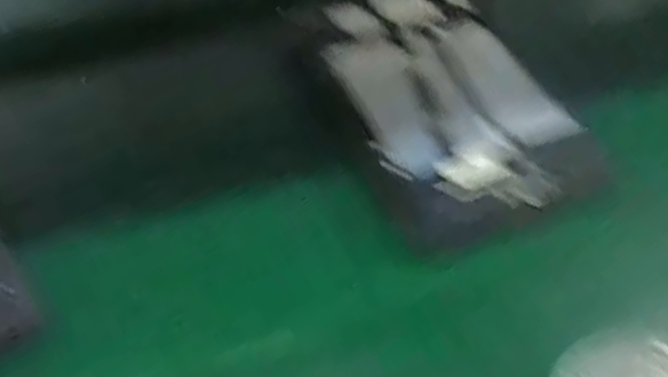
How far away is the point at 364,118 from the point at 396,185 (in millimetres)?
52

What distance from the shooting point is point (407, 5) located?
0.619m

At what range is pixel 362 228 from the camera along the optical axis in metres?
0.491

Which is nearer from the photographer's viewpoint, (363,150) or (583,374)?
(583,374)

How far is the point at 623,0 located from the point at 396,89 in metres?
0.412

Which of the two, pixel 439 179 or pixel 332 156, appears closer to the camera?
pixel 439 179

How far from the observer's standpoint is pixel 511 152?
1.647 ft

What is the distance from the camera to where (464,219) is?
47.6 centimetres

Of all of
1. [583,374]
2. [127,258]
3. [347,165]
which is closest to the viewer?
[583,374]

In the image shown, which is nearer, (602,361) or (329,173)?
(602,361)

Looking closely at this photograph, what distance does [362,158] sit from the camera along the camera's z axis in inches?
20.16

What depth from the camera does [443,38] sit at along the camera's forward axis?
1.886ft

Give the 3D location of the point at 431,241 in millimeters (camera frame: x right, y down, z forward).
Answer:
(61, 33, 481)

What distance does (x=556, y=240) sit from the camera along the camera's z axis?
46.1 centimetres

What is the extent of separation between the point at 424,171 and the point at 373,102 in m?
0.062

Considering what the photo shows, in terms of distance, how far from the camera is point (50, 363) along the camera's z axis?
0.414m

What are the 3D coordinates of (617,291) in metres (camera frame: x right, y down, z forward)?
(0.161, 0.059, 0.438)

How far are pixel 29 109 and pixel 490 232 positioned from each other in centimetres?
43.9

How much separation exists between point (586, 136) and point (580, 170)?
0.028 meters

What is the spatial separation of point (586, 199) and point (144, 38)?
42.5cm

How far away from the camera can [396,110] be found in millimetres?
516

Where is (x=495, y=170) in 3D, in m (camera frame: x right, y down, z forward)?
(0.104, -0.012, 0.493)

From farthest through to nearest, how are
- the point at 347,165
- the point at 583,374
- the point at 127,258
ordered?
the point at 347,165 → the point at 127,258 → the point at 583,374
